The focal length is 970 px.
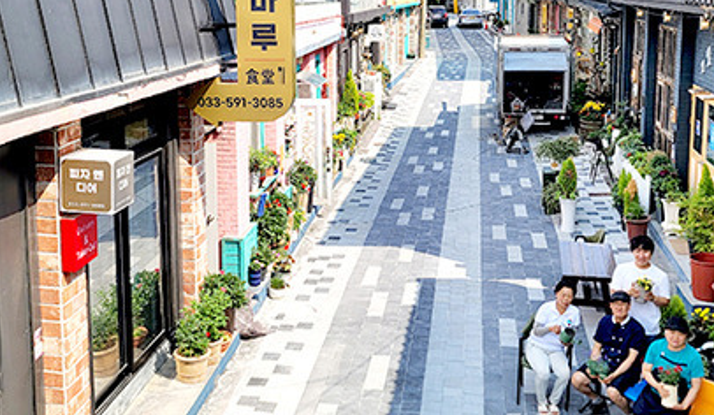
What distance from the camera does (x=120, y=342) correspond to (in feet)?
31.3

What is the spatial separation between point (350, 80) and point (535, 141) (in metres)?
5.47

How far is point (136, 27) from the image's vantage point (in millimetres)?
8170

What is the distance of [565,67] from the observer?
27379 mm

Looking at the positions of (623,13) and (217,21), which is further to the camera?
(623,13)

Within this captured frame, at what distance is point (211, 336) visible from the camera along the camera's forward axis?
10608 mm

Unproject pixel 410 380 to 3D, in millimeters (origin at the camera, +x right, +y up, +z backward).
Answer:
(588, -1908, -10753)

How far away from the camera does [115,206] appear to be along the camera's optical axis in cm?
740

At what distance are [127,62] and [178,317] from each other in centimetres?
400

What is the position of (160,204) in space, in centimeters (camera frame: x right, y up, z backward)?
(-213, 3, -1045)

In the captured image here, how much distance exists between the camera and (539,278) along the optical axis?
14587 millimetres

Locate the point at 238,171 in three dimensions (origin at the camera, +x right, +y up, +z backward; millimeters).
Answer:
(-1531, 465, -12407)

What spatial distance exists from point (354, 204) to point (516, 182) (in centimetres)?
431

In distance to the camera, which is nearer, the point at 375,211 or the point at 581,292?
the point at 581,292

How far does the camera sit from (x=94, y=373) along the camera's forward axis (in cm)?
882

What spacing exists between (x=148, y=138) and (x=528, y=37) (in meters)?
20.7

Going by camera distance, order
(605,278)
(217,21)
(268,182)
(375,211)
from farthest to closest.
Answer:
(375,211) → (268,182) → (605,278) → (217,21)

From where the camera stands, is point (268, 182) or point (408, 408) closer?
point (408, 408)

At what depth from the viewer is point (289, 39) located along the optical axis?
31.4 feet

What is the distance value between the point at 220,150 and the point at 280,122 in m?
4.70

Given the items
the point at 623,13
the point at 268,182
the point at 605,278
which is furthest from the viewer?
the point at 623,13

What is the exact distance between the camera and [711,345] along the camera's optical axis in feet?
33.8

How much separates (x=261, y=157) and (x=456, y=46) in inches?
1907
